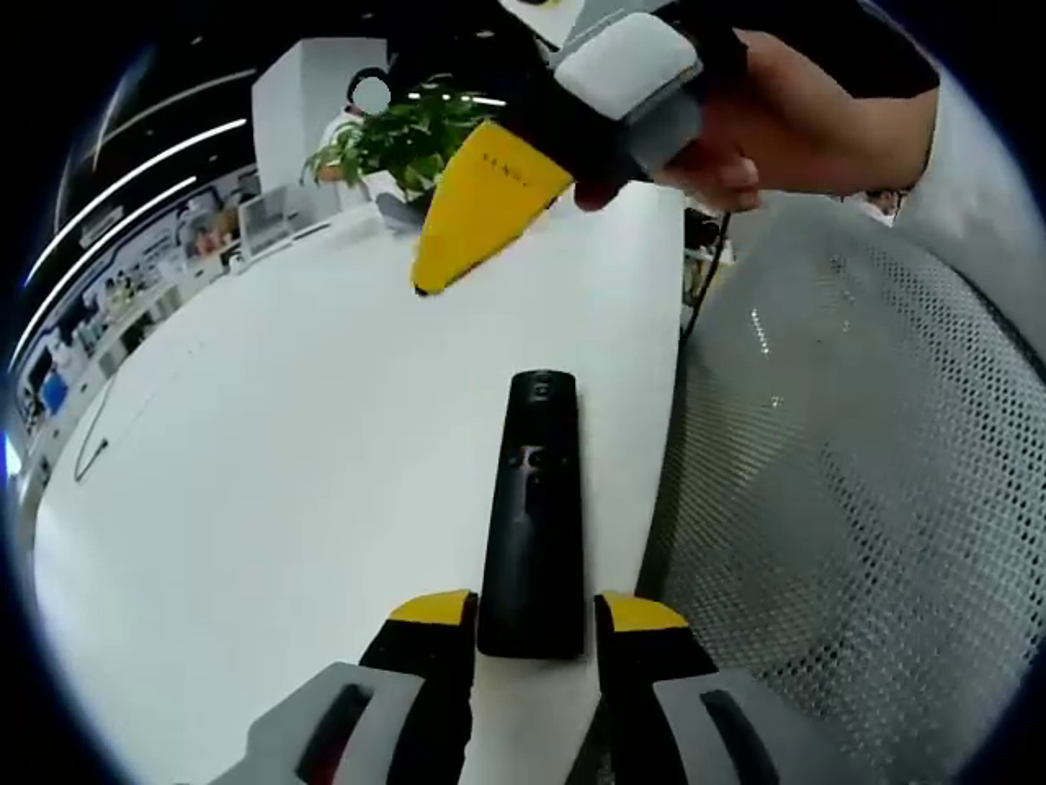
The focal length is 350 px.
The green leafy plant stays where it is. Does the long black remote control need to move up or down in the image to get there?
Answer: up
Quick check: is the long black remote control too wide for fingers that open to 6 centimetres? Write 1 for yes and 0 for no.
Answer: 0
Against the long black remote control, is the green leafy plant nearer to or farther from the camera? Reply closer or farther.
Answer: farther
